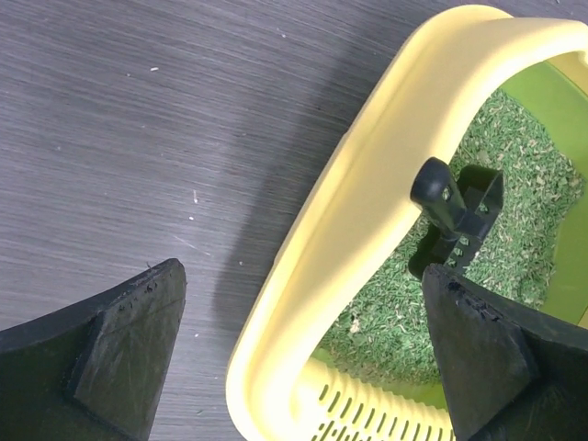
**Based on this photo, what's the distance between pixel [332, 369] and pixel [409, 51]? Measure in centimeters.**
23.3 cm

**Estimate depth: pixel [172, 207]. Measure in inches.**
12.5 in

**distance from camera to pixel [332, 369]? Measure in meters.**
0.300 m

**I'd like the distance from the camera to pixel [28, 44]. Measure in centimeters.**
27.4 cm

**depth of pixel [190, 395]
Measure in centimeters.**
34.9 cm

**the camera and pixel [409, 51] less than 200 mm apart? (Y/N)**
N

